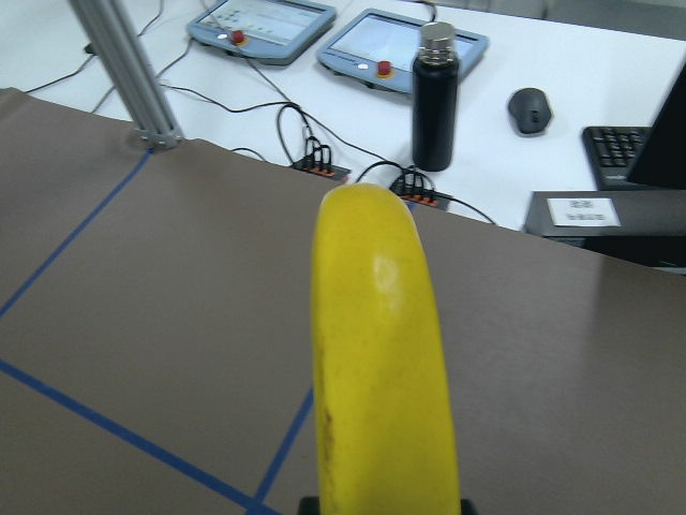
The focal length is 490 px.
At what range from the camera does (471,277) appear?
1.868 feet

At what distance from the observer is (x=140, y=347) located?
0.553m

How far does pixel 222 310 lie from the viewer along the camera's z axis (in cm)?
57.3

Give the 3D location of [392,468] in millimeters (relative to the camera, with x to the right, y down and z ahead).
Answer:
(12, 53, 122)

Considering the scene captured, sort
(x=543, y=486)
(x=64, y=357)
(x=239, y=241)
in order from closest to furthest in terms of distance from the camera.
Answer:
(x=543, y=486)
(x=64, y=357)
(x=239, y=241)

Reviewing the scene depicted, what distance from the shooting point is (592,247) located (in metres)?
0.650

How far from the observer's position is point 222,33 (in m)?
1.108

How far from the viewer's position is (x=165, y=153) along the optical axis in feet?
2.452

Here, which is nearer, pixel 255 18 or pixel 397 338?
pixel 397 338

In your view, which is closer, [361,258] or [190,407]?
[361,258]

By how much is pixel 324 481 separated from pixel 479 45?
1.010 metres

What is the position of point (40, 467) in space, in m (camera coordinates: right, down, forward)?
(-0.297, 0.207, 0.482)

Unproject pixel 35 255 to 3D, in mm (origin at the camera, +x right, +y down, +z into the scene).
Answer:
(-404, 0, 648)

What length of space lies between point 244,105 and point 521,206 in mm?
567

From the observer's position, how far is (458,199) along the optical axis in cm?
78.7

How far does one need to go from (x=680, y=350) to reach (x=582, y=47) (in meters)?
0.738

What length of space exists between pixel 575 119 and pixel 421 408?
2.906 ft

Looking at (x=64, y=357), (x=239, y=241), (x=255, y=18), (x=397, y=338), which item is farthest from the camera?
(x=255, y=18)

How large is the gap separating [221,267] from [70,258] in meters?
0.207

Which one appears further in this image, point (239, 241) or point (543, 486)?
point (239, 241)

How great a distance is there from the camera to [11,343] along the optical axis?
0.571 metres

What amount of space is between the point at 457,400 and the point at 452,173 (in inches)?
17.38

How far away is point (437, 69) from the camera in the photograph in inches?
27.21
